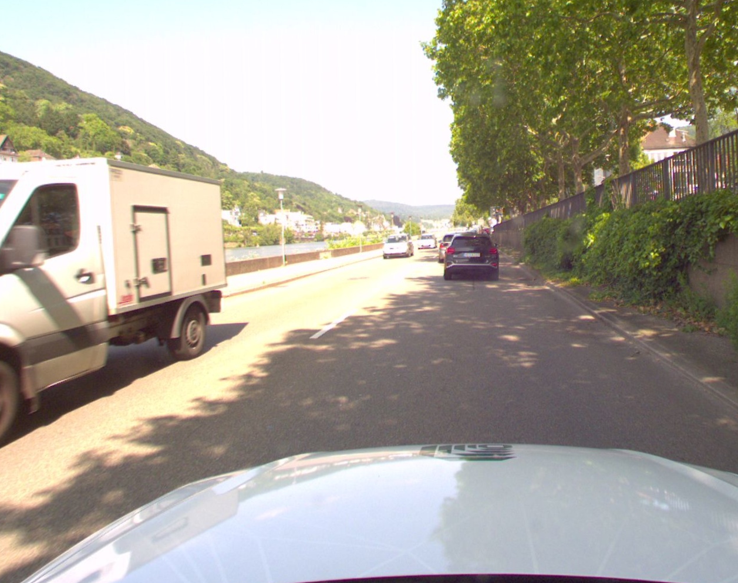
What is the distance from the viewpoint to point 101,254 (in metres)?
5.84

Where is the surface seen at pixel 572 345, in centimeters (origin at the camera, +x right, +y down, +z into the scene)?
(273, 71, 737)

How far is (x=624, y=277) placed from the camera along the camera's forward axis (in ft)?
33.3

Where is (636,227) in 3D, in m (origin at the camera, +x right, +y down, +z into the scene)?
(4.55, -1.05, 9.03)

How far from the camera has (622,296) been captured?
10.1 meters

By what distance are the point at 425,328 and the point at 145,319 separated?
14.0 feet

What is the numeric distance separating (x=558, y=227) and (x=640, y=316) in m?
10.5

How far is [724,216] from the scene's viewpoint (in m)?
6.12

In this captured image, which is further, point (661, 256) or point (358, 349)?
point (661, 256)

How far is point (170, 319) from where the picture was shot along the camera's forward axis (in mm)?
8338

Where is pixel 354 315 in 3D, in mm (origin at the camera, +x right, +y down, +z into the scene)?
(-199, 420, 11044)

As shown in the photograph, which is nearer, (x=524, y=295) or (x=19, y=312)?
(x=19, y=312)

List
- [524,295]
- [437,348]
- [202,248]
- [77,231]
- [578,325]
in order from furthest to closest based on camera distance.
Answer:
[524,295] > [578,325] > [202,248] > [437,348] > [77,231]

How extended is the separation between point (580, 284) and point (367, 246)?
136 feet

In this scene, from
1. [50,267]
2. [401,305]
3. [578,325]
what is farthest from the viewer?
[401,305]

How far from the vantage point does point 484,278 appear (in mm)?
19128

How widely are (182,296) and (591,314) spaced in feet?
21.9

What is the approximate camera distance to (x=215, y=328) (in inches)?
341

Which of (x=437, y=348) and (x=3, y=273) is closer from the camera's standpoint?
(x=3, y=273)

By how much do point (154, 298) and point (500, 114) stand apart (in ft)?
69.0

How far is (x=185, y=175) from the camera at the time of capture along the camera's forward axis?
25.3 feet

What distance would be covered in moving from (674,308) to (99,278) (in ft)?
25.6

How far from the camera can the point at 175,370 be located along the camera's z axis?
288 inches
